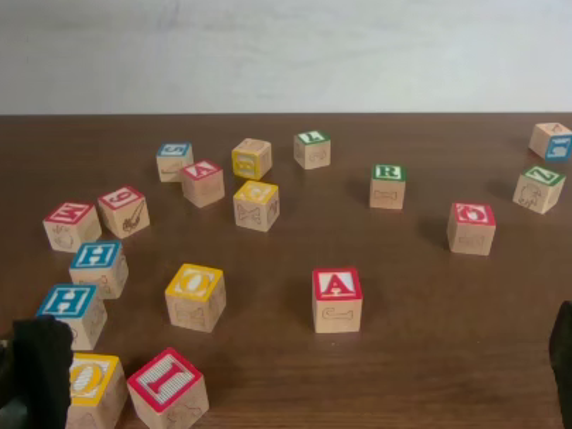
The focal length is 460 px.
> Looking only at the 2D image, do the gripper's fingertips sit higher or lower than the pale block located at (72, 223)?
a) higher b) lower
b
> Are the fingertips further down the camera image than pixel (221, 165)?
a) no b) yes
b
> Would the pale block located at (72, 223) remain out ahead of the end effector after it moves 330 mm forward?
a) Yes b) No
b
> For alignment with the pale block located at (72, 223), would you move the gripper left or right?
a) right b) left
b
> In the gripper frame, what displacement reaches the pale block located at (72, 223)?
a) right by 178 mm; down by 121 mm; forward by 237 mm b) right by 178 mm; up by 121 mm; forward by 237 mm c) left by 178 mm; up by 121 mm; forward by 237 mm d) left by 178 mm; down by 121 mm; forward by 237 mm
d
